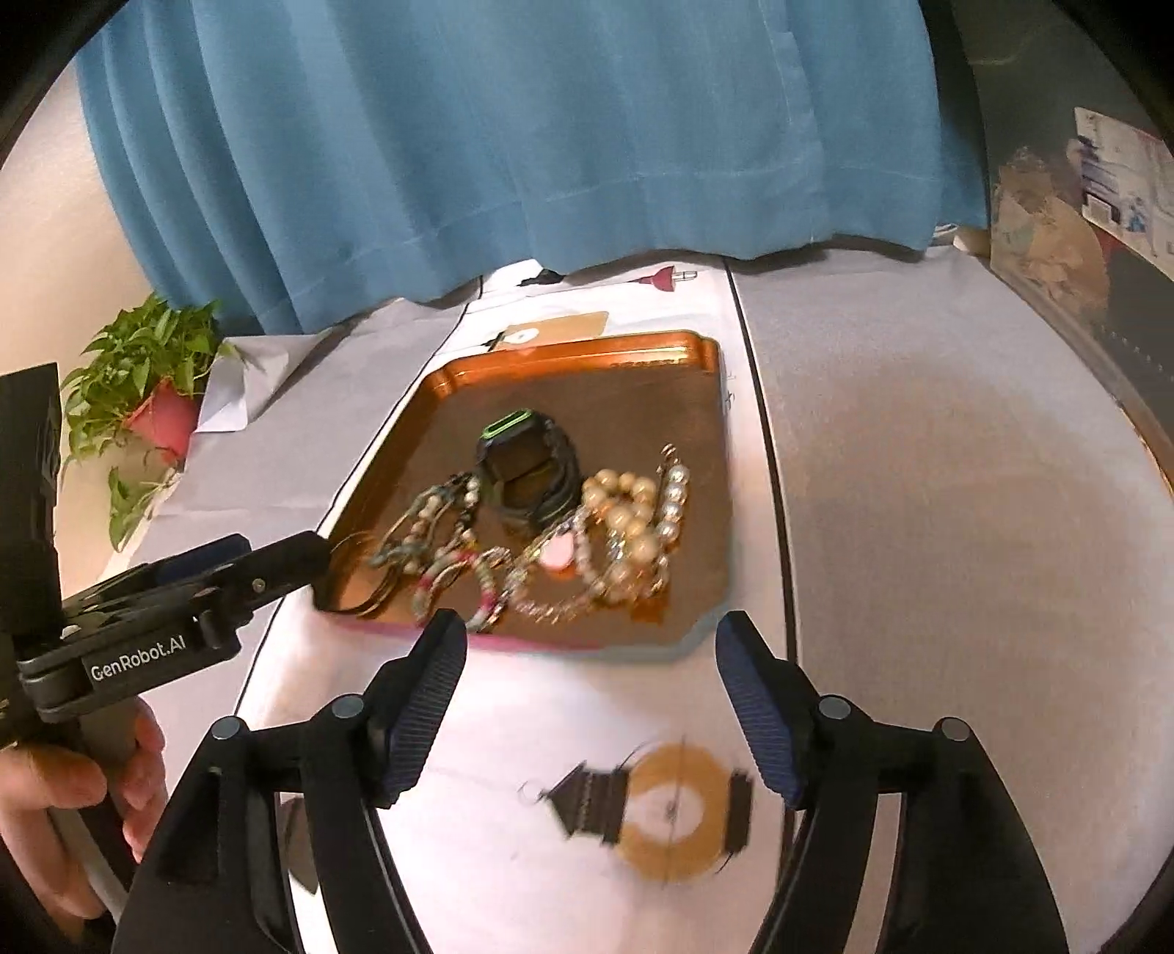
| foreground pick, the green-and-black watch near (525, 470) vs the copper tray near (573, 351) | the green-and-black watch |
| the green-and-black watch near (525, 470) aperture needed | 5.5 cm |
